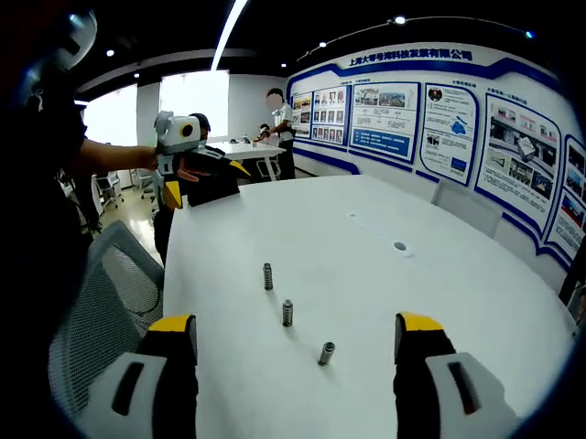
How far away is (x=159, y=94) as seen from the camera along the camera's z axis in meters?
2.85

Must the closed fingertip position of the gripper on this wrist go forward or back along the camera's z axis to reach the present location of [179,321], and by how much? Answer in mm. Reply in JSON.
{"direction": "back", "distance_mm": 40}

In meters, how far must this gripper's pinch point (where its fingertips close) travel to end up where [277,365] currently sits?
0.17

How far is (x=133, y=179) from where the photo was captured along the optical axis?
3.34 metres

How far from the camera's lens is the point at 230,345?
0.791 feet

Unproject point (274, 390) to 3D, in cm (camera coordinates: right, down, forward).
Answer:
(-2.9, 21.5, 18.5)

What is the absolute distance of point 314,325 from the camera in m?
0.29

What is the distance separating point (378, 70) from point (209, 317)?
3.08 meters

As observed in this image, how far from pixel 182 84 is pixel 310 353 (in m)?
5.22

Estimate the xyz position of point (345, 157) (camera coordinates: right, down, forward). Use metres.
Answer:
(0.829, -1.153, 3.023)

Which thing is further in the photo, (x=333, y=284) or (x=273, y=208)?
(x=273, y=208)

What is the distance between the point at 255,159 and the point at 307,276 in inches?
93.63

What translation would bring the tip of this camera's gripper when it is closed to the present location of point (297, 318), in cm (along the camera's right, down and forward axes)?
(-0.2, 9.3, 17.3)

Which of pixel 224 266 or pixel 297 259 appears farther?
pixel 297 259

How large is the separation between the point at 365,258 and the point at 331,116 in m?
3.33

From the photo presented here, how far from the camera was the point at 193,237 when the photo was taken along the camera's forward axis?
19.53 inches

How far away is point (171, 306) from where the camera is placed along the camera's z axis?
0.932 feet

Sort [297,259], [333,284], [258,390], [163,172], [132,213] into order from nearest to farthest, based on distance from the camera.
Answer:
[258,390] < [163,172] < [333,284] < [297,259] < [132,213]

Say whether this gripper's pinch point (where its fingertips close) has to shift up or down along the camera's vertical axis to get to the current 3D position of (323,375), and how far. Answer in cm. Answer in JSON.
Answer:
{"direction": "down", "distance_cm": 14.4}

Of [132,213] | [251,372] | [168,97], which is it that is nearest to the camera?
[251,372]

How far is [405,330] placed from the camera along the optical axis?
0.263 ft

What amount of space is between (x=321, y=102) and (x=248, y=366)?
3950 mm

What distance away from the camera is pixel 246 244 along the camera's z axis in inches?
18.97

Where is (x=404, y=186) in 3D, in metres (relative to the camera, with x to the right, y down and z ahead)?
(1.374, -0.514, 2.148)

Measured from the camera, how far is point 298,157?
14.469 feet

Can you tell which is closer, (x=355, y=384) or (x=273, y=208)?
(x=355, y=384)

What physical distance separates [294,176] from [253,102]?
276.7cm
